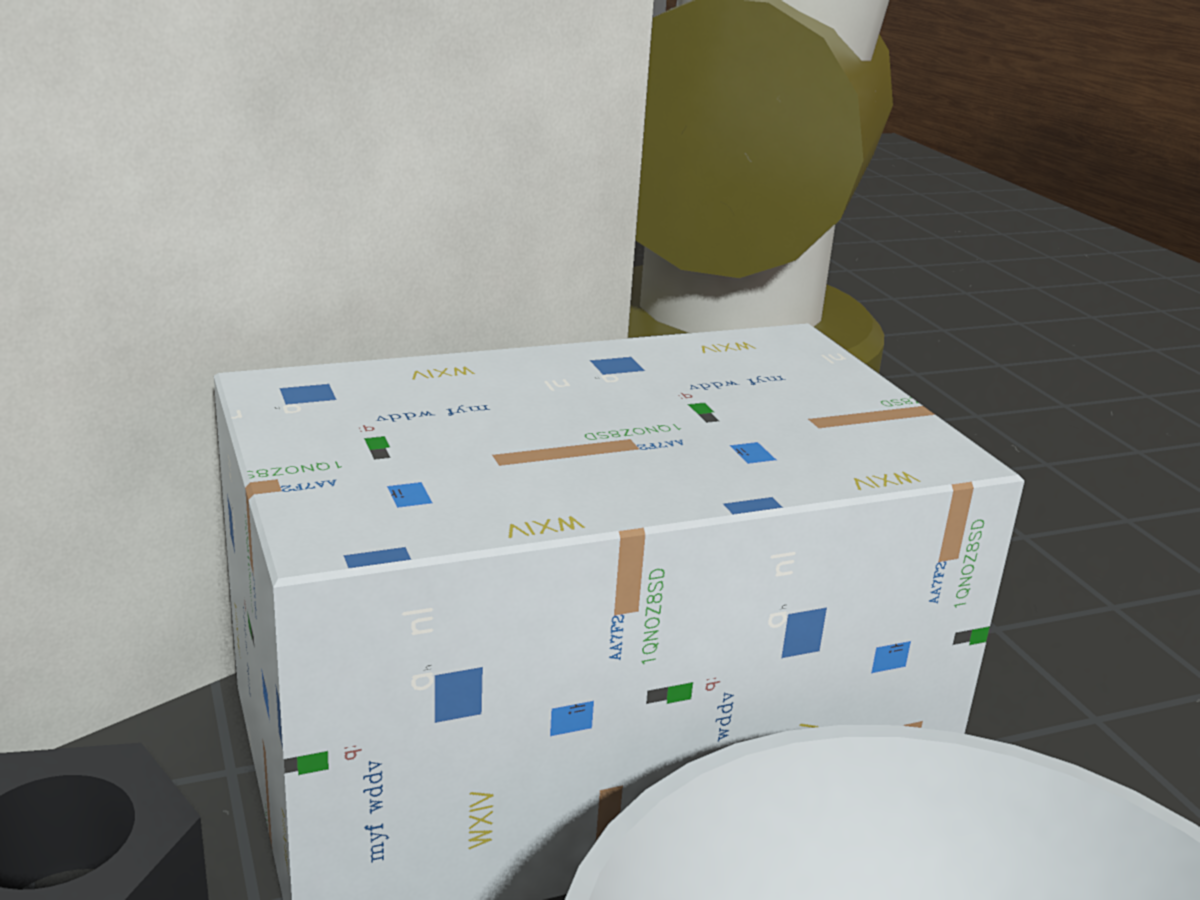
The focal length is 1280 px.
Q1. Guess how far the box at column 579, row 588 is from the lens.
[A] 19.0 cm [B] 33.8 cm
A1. [A] 19.0 cm

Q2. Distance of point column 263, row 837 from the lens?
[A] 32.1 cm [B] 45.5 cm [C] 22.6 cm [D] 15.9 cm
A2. [C] 22.6 cm

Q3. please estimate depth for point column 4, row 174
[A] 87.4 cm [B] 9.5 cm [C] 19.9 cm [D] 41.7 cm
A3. [C] 19.9 cm

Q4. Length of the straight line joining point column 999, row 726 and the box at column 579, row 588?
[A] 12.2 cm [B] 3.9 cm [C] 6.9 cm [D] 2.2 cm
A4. [A] 12.2 cm

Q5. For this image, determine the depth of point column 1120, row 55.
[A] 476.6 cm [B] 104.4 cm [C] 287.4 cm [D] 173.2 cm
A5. [C] 287.4 cm

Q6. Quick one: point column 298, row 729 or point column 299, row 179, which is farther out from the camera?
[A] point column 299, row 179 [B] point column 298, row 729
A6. [A] point column 299, row 179

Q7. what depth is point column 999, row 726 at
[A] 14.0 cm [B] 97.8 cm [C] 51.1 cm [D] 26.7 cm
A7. [D] 26.7 cm

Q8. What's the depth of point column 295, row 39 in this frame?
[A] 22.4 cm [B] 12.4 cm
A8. [A] 22.4 cm

